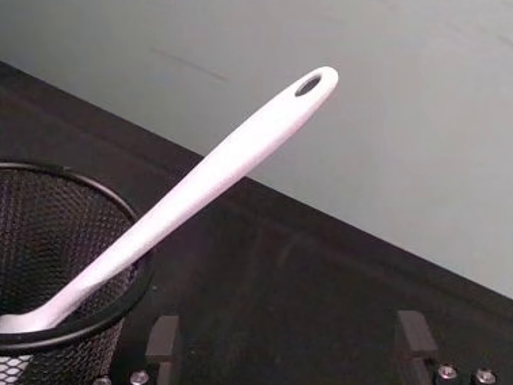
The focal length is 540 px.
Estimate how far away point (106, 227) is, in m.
0.206
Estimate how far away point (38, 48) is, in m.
0.828
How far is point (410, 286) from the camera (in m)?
0.376
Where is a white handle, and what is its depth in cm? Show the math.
Position in the image: (277, 119)
Edges: (45, 319), (335, 71)
Size in pixels = sqrt((335 - 45)^2 + (319 - 71)^2) = 382 px
Real size: about 12.8 cm
Distance = focal length * real size / size in pixels = 540 * 12.8 / 382 = 18.1 cm
